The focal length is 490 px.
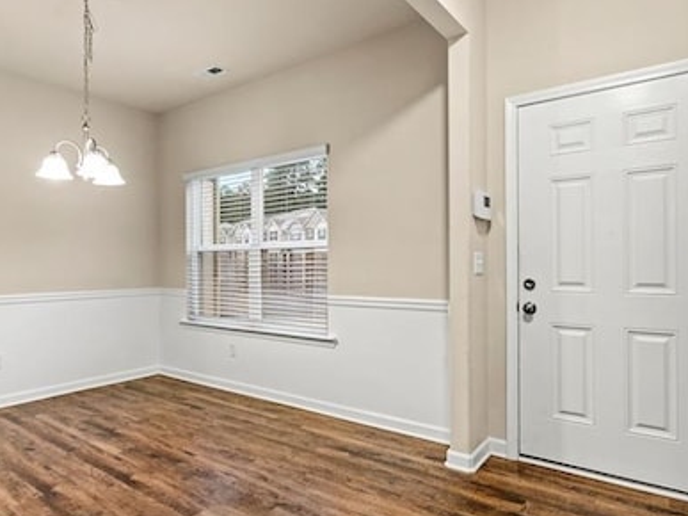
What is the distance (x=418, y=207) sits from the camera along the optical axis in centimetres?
331

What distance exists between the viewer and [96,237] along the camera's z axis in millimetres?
4687

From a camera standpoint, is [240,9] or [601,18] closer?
[601,18]

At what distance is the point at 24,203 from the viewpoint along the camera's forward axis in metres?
4.18

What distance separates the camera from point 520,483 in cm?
257

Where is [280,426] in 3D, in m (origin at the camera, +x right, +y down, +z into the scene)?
(-0.46, 1.20, 3.48)

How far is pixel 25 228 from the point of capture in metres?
4.20

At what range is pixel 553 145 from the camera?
2.76m

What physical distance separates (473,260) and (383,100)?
4.55 ft

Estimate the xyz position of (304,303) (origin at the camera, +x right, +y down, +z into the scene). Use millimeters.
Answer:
(-324, 372, 3990)

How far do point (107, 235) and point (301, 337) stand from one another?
2.32 meters

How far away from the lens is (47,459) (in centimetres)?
290

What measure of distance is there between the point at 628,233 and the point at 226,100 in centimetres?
352

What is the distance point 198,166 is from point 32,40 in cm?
166

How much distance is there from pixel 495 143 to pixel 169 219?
11.5 ft

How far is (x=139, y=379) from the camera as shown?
4846 mm

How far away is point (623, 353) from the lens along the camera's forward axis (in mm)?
2561

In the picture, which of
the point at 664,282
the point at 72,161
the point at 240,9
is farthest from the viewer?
the point at 72,161

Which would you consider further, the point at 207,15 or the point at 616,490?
the point at 207,15

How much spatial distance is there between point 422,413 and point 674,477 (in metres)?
1.38

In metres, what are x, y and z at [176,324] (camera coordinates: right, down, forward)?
(-1.72, 0.69, 4.98)

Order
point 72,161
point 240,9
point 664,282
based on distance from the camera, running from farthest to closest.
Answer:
point 72,161 → point 240,9 → point 664,282

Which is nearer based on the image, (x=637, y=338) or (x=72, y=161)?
(x=637, y=338)
